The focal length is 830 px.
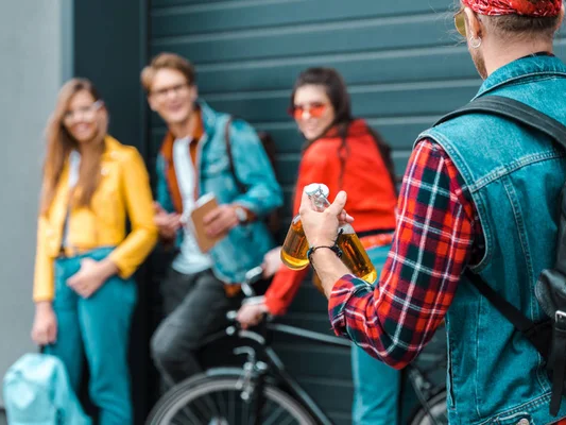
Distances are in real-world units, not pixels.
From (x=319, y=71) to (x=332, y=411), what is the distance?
205 centimetres

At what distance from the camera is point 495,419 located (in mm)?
1695

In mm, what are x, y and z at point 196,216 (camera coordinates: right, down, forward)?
(-433, 19, 4193)

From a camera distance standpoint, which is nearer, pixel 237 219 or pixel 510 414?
pixel 510 414

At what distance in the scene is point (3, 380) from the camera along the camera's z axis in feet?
15.8

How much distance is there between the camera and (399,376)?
3.70 meters

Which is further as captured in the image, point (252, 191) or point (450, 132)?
point (252, 191)

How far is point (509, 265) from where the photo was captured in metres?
1.66

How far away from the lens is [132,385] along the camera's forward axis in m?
5.35

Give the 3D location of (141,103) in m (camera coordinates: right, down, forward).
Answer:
(-0.91, -0.70, 5.37)

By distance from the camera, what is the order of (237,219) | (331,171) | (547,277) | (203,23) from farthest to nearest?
(203,23) > (237,219) > (331,171) > (547,277)

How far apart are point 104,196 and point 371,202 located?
5.19 ft

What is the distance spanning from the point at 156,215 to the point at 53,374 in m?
1.05

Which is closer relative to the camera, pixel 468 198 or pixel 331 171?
pixel 468 198

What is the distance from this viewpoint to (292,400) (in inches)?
158

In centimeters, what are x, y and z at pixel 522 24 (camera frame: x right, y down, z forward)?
(50, -39, 176)

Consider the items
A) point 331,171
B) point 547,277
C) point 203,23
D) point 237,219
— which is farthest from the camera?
point 203,23

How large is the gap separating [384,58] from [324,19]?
0.44 metres

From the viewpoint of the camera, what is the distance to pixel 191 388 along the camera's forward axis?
416cm

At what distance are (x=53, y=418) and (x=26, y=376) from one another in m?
0.26

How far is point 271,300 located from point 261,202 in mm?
684

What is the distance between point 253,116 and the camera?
16.5 ft

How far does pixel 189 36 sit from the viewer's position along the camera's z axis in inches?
208
